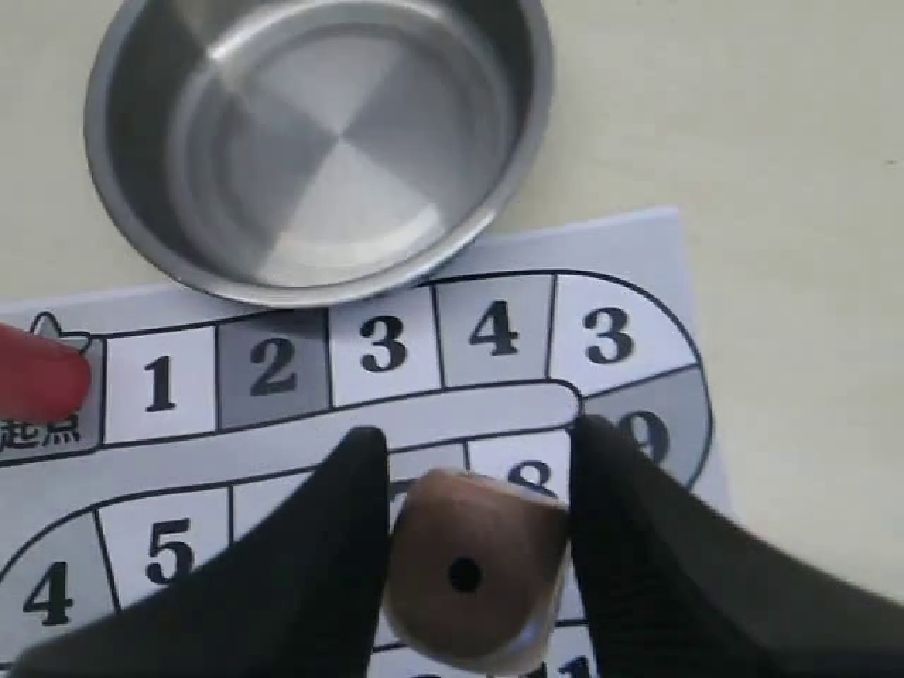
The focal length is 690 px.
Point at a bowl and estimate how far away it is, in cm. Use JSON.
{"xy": [297, 154], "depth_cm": 31.0}
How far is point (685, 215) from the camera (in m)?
0.287
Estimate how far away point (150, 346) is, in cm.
29.2
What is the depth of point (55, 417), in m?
0.282
